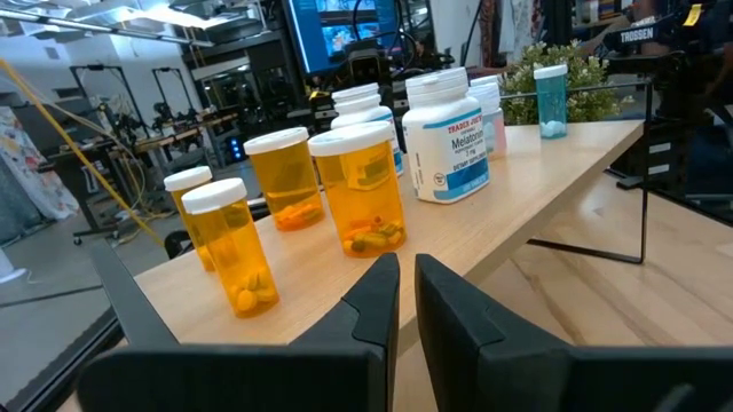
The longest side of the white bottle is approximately 8 centimetres.
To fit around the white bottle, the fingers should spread 5 centimetres.
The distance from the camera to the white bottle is 24 centimetres.
